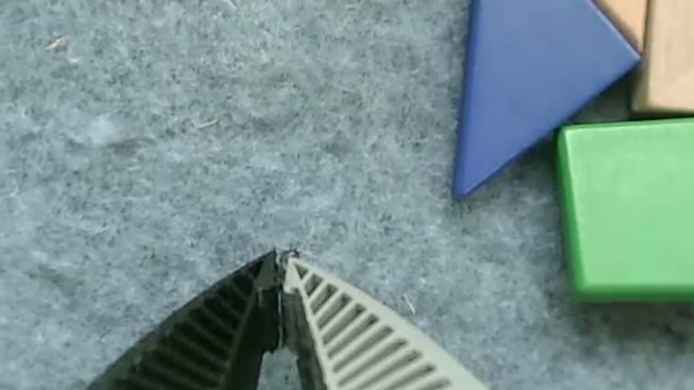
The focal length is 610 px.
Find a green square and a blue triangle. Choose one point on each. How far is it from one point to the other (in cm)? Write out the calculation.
Green square: at (654, 186), depth ≈ 11.5 cm
Blue triangle: at (546, 51), depth ≈ 12.3 cm
Offset in the image plane ≈ 3.2 cm
Depth offset = 12.3 - 11.5 = 0.8 cm
Straight-line distance = √(offset in the image plane² + depth offset²) = √(3.2² + 0.8²) = 3.3 cm
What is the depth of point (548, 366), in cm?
12.7
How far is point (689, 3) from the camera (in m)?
0.12
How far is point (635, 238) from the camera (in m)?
0.11
